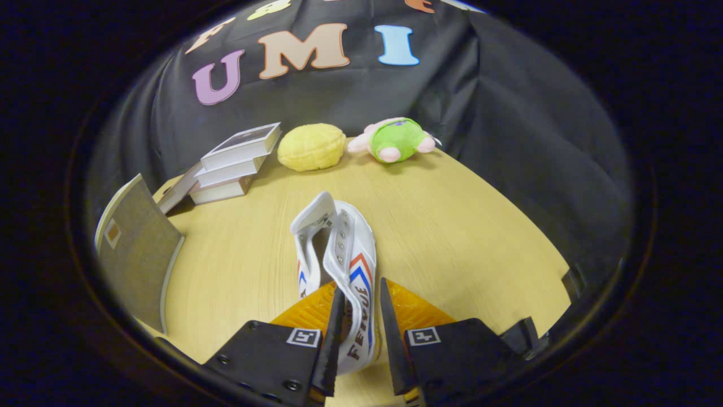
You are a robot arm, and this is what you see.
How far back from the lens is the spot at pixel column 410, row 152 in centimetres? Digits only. 41.1
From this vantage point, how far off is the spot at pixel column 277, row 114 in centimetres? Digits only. 65.5
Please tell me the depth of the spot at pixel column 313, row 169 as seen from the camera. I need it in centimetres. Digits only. 42.4
